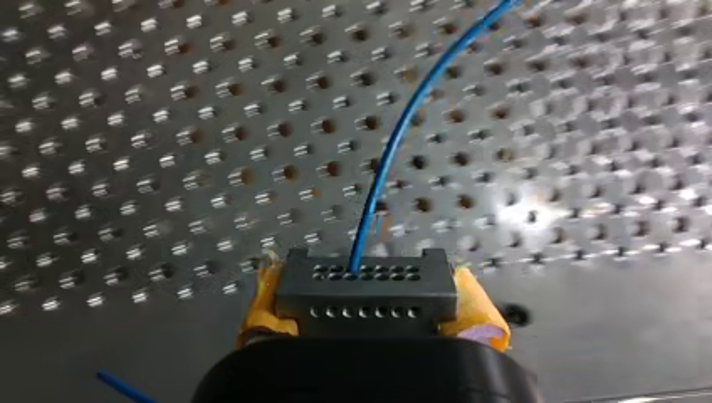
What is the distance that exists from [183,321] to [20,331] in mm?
72

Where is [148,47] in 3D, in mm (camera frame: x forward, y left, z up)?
(224, 92, 74)

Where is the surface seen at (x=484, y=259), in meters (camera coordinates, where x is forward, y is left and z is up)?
(0.234, -0.058, -0.020)

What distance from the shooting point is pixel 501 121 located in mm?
232

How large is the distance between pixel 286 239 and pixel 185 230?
4.5cm

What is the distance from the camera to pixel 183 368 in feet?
0.753

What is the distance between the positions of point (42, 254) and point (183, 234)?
0.062m

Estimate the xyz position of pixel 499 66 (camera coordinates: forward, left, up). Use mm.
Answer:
(232, -65, 68)

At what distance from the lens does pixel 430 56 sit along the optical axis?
231 mm

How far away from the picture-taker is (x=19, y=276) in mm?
225

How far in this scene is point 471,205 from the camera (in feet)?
0.765

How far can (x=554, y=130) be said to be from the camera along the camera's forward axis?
0.233 metres

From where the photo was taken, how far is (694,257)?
9.36 inches

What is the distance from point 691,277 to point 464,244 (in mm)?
109

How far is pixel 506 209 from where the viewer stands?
0.765ft

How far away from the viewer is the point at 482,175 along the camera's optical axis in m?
0.233

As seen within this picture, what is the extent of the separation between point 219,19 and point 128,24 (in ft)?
0.129

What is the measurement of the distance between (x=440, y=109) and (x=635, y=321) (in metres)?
0.134
